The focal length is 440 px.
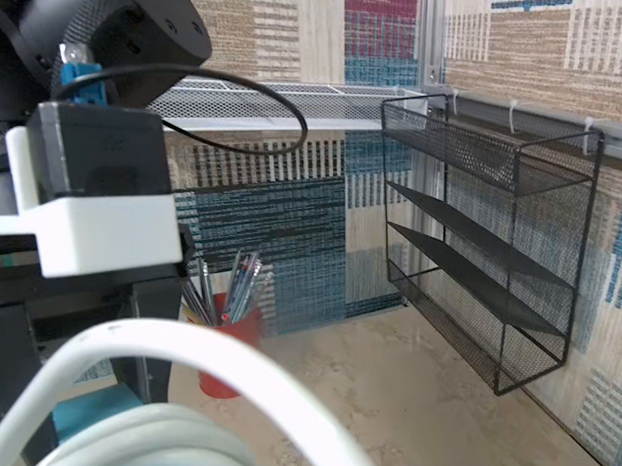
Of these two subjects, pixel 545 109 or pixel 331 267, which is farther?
pixel 331 267

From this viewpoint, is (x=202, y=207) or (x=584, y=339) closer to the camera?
(x=584, y=339)

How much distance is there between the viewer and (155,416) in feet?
0.507

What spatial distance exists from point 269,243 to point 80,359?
70.9 cm

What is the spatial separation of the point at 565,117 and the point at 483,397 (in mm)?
392

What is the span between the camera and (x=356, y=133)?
81.1 centimetres

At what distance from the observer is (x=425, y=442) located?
55.6cm

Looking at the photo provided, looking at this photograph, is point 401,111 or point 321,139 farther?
point 321,139

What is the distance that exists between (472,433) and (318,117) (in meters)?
0.512

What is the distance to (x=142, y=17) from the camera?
22.7 centimetres

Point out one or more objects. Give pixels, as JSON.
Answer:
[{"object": "white cord", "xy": [202, 346]}]

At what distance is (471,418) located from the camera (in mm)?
584

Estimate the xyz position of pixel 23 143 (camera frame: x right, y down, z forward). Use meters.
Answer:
(-0.090, -0.026, 0.175)

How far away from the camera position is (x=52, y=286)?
0.211 metres

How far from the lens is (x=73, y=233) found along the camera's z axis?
152mm

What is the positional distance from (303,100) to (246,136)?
107 mm

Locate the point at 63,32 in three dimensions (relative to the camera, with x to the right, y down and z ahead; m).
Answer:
(-0.105, -0.082, 0.235)

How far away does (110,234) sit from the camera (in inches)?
6.15
